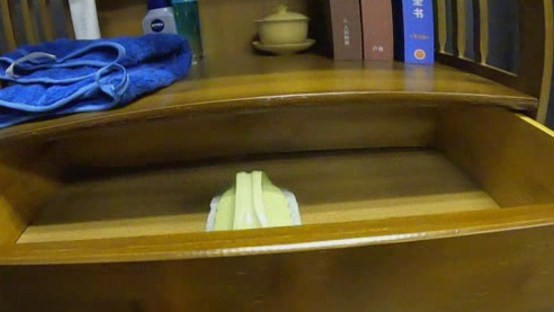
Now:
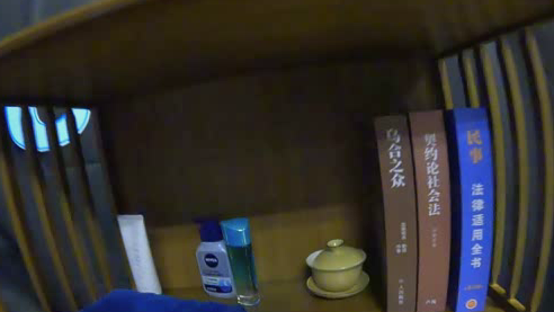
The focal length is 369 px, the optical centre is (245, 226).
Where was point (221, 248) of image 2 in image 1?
[167, 12]
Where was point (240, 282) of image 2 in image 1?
[185, 34]
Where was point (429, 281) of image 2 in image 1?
[374, 28]
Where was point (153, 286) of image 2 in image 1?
hidden
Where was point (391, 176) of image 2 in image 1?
out of view
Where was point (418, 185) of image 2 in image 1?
out of view
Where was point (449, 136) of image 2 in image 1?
out of view
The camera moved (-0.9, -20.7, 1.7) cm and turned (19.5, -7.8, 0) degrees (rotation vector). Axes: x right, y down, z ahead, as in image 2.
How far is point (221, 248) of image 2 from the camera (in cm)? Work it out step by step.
In image 1: (167, 12)
Lens distortion: too large to triangulate
Depth ≈ 50.9 cm
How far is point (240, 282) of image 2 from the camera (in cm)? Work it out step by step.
In image 1: (185, 34)
Lens distortion: too large to triangulate
Depth ≈ 50.5 cm
